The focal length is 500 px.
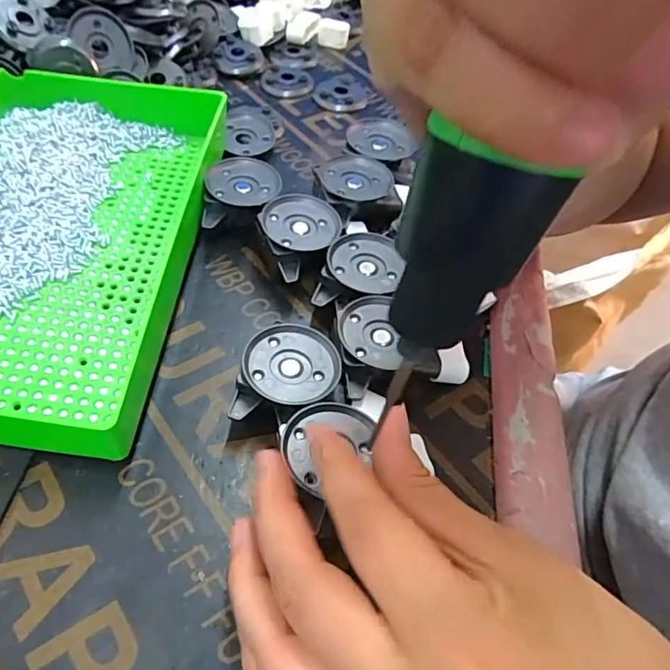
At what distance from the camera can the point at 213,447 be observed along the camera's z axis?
21.7 centimetres

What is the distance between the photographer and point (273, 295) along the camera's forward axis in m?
0.283

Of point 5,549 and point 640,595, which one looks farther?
point 640,595

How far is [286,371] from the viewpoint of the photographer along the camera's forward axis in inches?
8.69

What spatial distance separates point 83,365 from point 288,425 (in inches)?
4.06

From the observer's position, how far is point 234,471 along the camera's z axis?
0.210 metres

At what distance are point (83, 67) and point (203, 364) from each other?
23.1 cm

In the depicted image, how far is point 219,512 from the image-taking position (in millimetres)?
197

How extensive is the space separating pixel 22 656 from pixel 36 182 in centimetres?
24.1

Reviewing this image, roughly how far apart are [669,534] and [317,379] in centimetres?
15.8

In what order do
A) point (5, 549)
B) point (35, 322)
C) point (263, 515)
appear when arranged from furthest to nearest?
point (35, 322) > point (5, 549) > point (263, 515)

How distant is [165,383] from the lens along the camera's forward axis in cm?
23.4

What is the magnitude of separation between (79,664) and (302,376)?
14.2cm

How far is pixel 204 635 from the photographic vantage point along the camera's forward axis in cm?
16.7

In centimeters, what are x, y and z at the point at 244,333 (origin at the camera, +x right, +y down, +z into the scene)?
(-5.1, 0.1, 26.2)

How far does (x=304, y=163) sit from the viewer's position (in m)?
0.367

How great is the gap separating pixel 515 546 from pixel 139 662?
5.32 inches

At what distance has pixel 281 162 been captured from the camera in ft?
1.206

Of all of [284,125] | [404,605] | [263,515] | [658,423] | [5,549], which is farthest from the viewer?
[284,125]

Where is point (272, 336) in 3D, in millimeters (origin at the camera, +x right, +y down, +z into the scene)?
(-31, 2, 230)

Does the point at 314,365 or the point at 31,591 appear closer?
the point at 31,591

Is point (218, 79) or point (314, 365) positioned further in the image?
point (218, 79)

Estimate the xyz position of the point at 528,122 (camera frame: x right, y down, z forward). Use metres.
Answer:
(0.031, -0.034, 0.096)
